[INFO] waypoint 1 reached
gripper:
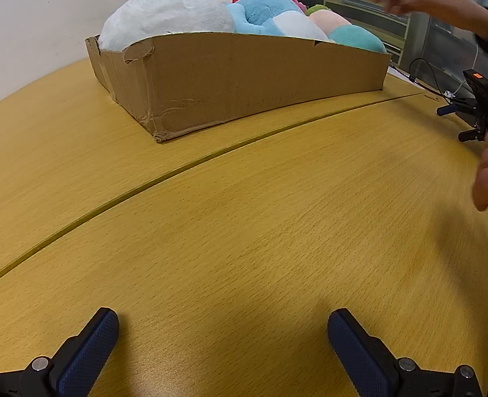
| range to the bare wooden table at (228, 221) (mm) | 151 |
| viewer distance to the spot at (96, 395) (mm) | 73 |
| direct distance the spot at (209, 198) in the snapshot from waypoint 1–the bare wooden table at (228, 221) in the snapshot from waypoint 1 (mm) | 23 |
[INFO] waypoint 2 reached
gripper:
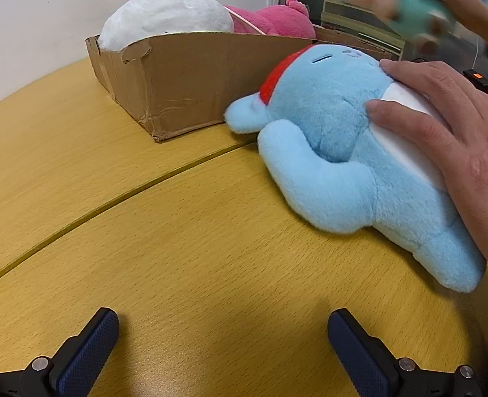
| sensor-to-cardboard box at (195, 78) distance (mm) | 174 |
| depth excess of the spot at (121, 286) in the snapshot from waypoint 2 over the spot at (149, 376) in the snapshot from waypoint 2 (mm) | 29 |
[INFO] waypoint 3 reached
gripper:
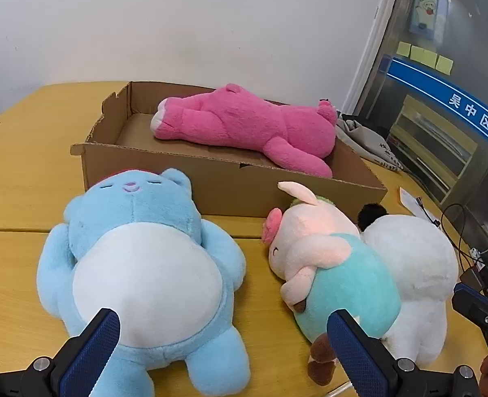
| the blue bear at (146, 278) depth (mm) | 133 |
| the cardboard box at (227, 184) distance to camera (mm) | 287 |
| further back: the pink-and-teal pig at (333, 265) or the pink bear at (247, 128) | pink bear |
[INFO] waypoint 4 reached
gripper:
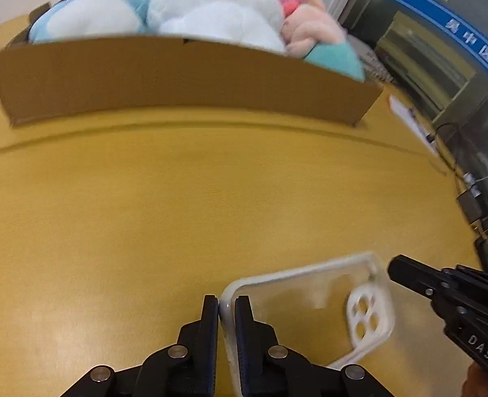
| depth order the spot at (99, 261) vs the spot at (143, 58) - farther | spot at (143, 58) |
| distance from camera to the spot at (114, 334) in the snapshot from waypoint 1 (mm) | 89 |
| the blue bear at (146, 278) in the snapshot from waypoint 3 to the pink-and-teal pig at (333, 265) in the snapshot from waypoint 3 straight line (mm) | 144 |
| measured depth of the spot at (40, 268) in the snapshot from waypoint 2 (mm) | 113 |
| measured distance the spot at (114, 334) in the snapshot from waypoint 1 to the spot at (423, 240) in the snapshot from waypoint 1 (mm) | 211 |
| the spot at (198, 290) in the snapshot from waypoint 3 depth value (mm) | 147 |
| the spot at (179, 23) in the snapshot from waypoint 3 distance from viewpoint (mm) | 732 |
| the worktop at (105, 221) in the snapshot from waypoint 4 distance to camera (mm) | 152 |
